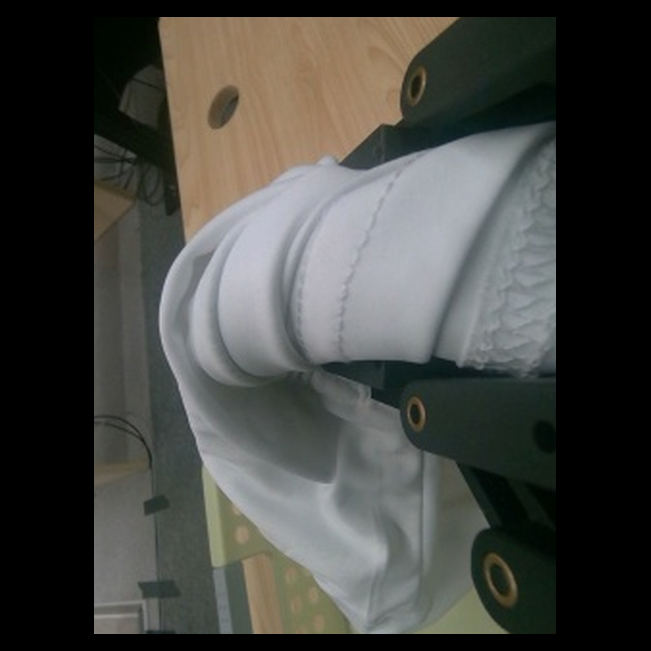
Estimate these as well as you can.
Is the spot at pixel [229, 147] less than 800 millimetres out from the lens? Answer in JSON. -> {"estimate": true}
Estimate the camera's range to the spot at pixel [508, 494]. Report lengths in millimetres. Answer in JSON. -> {"estimate_mm": 67}
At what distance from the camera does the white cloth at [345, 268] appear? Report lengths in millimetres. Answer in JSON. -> {"estimate_mm": 73}
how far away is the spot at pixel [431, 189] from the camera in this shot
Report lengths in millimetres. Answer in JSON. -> {"estimate_mm": 67}
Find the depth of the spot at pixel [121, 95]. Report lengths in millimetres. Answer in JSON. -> {"estimate_mm": 1396}
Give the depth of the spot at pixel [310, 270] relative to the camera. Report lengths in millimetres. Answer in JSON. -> {"estimate_mm": 77}
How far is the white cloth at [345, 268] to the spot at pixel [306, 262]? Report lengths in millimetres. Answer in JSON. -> {"estimate_mm": 9}
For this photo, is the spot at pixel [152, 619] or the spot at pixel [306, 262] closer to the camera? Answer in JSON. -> {"estimate": "spot at pixel [306, 262]"}
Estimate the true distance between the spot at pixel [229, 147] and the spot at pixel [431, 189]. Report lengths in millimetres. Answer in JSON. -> {"estimate_mm": 402}
